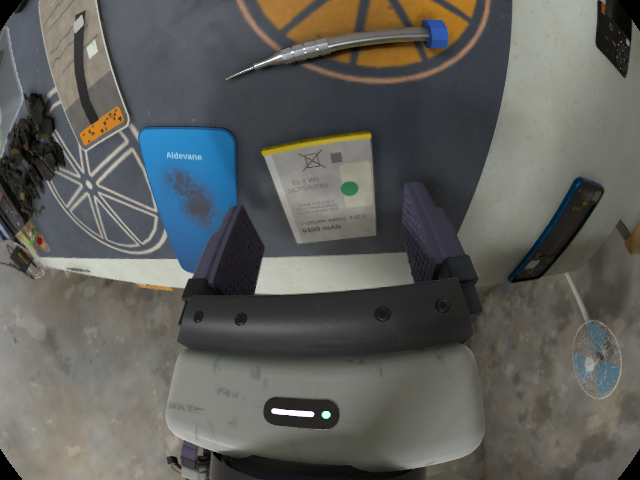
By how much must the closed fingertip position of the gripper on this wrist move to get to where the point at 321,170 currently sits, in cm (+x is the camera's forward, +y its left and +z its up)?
(-0.1, 0.2, 2.8)

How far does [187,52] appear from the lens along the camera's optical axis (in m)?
0.077

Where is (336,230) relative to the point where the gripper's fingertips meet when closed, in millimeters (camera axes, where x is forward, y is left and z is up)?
(35, -9, -6)

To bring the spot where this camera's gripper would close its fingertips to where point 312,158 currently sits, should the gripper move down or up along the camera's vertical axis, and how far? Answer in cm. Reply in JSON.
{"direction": "up", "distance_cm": 3.4}

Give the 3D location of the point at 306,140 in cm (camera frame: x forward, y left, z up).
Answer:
(11.8, 0.7, 5.5)

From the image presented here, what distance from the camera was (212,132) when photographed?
11.3 centimetres

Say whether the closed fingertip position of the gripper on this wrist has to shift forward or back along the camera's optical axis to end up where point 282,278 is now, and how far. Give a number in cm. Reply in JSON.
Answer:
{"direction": "forward", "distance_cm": 9.7}

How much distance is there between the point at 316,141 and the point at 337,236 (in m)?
0.076

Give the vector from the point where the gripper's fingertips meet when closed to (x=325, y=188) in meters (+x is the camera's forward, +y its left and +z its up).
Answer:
(0.009, 0.000, 0.019)

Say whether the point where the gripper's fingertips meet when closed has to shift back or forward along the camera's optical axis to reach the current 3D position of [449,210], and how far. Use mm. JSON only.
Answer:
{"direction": "forward", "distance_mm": 22}

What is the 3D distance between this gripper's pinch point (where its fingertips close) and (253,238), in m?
0.045

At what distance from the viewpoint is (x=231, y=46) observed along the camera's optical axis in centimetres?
7.9

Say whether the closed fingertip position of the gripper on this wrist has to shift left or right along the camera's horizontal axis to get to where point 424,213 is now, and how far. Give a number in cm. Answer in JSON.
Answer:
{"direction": "right", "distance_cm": 4.2}

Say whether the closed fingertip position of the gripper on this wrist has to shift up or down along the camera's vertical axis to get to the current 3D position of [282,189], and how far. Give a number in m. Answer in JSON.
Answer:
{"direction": "up", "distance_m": 0.019}

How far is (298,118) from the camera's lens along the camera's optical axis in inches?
4.35

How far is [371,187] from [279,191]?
58mm

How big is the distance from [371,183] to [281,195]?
57 mm

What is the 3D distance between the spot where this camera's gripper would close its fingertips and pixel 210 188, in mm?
82

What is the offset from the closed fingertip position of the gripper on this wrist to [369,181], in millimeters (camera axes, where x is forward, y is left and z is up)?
(4, -27, 23)

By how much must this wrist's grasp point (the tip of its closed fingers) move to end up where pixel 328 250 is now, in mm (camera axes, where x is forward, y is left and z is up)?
(59, -4, -21)
